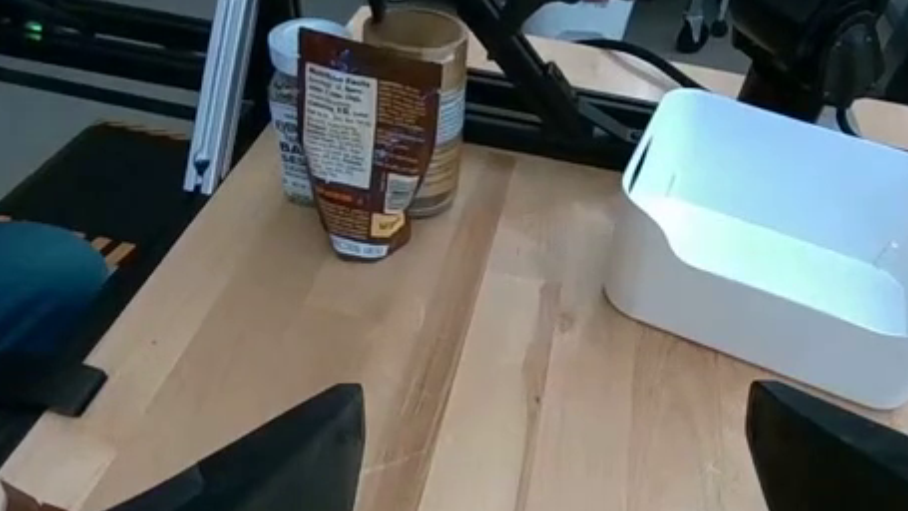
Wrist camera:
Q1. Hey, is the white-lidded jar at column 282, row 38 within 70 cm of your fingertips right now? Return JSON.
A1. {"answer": true}

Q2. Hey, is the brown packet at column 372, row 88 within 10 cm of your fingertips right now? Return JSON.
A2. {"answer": false}

